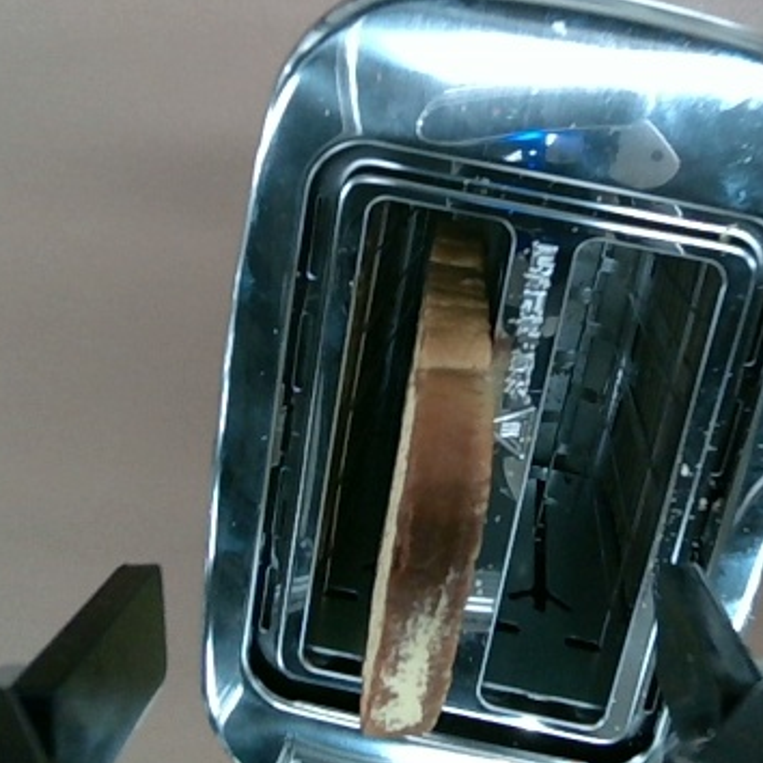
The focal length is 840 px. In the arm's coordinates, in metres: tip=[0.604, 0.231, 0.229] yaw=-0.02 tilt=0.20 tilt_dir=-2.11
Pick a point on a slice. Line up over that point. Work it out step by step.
Slice: at (438, 503)
Going straight down, the gripper lands at: (420, 555)
Gap right in the image: about 0.004 m
Gap up in the image: about 0.011 m
Image right, in the arm's axes = (cos(yaw), sin(yaw)) = (cos(-0.02), sin(-0.02)) = (1.000, -0.020)
Image up, in the arm's axes = (-sin(yaw), cos(yaw)) = (0.020, 1.000)
Move = gap right * image right + gap up * image up = 0.004 * (1.000, -0.020) + 0.011 * (0.020, 1.000) = (0.004, 0.011) m
Target = tip + move = (0.604, 0.231) + (0.004, 0.011) = (0.608, 0.242) m
Distance to move = sqrt(0.004^2 + 0.011^2) = 0.012 m
Lined up to begin with (within 0.02 m)? 0.012 < 0.02, so yes
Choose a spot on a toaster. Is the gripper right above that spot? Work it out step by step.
Toaster: at (647, 169)
Going straight down, the gripper lands at: (420, 555)
Gap right in the image: about 0.050 m
Gap up in the image: about 0.073 m
Image right, in the arm's axes = (cos(yaw), sin(yaw)) = (cos(-0.02), sin(-0.02)) = (1.000, -0.020)
Image up, in the arm's axes = (-sin(yaw), cos(yaw)) = (0.020, 1.000)
Move = gap right * image right + gap up * image up = 0.050 * (1.000, -0.020) + 0.073 * (0.020, 1.000) = (0.051, 0.072) m
Target = tip + move = (0.604, 0.231) + (0.051, 0.072) = (0.655, 0.303) m
Distance to move = sqrt(0.051^2 + 0.072^2) = 0.088 m
Lined up (within 0.02 m)? 0.088 >= 0.02, so no
